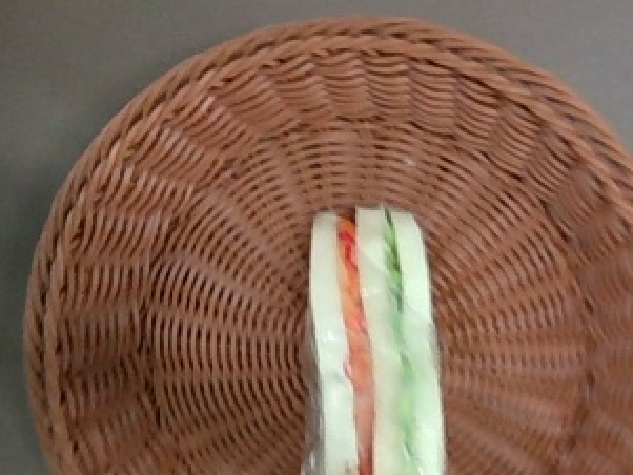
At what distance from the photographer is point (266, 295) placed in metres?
0.40

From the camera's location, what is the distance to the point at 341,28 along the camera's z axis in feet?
1.15

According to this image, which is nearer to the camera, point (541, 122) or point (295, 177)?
point (541, 122)

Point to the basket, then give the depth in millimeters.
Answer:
[137, 293], 409 millimeters

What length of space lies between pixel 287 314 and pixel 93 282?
88 millimetres

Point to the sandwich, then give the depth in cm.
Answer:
(373, 381), 33.0 cm

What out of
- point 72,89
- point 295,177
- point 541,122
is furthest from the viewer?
point 72,89

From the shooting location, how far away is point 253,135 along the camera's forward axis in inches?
15.46

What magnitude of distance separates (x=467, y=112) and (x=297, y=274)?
11.0 cm

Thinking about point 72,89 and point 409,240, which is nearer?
point 409,240

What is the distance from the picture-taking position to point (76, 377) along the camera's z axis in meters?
0.39

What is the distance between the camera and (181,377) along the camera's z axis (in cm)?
40.9

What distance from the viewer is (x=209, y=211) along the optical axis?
1.322ft

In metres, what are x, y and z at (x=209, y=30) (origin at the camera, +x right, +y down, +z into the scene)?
(-0.048, -0.095, 0.408)

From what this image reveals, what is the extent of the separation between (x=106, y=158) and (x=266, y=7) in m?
0.10

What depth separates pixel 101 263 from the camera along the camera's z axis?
0.39m

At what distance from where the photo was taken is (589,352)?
37.6 cm

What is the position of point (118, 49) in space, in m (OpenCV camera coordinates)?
(-0.090, -0.086, 0.415)

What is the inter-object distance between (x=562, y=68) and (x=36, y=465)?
1.084 ft
